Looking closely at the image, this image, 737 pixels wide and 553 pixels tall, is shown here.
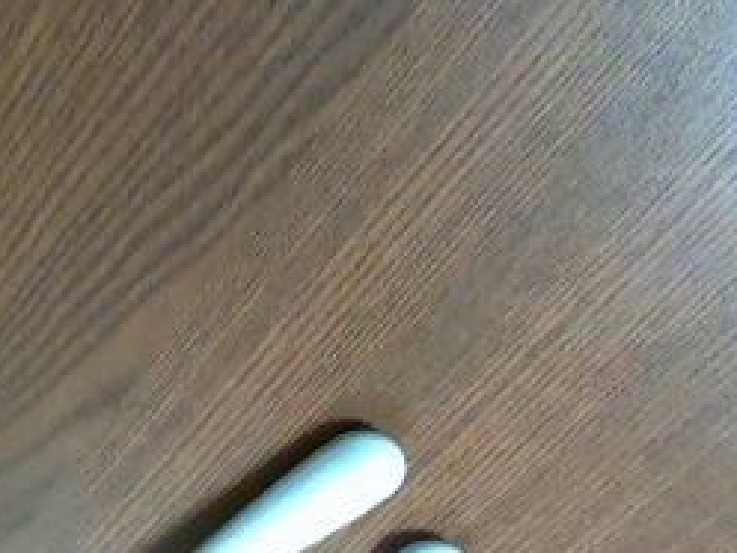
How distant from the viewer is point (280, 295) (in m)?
0.232

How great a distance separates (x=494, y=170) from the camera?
0.225m

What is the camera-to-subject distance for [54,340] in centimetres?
23.1

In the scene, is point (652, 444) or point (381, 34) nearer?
point (381, 34)

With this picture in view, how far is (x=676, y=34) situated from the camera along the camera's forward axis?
0.713 feet

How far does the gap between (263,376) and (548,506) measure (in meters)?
0.086

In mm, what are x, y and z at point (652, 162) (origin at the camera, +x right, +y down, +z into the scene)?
(61, -25, 228)

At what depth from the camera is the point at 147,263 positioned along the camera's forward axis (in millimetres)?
225

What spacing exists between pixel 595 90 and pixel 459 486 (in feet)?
0.348

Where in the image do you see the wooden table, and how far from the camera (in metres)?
[138, 78], 0.207 metres

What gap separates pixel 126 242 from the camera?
8.73 inches

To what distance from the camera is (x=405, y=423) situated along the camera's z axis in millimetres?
251

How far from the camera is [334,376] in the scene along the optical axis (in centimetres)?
24.3

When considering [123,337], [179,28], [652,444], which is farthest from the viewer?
[652,444]

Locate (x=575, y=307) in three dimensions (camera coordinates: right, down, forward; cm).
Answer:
(4.7, 0.8, 24.2)

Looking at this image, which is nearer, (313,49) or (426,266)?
(313,49)

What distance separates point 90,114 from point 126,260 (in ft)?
0.118

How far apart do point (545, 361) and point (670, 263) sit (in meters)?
0.036
